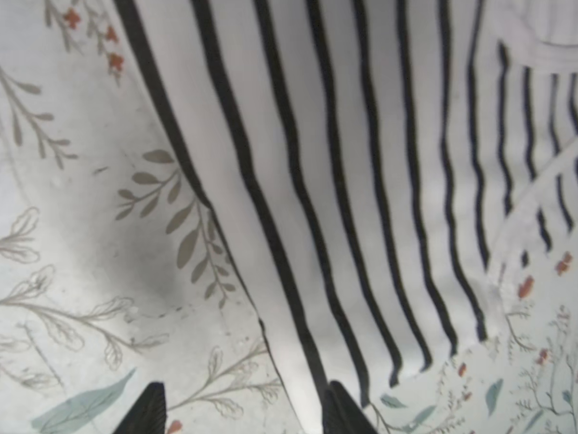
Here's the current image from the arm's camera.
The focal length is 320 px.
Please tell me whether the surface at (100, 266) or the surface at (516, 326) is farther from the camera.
The surface at (516, 326), I'd say.
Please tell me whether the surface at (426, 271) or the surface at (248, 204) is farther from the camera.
The surface at (426, 271), I'd say.
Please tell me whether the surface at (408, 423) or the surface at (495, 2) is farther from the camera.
The surface at (408, 423), I'd say.
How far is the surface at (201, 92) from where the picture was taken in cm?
Looks like 9.7 cm.
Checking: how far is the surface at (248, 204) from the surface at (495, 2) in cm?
About 13.0 cm, straight-line.
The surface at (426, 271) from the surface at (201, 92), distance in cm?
Roughly 13.6 cm in a straight line.
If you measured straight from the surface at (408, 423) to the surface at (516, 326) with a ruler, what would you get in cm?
roughly 9.8 cm
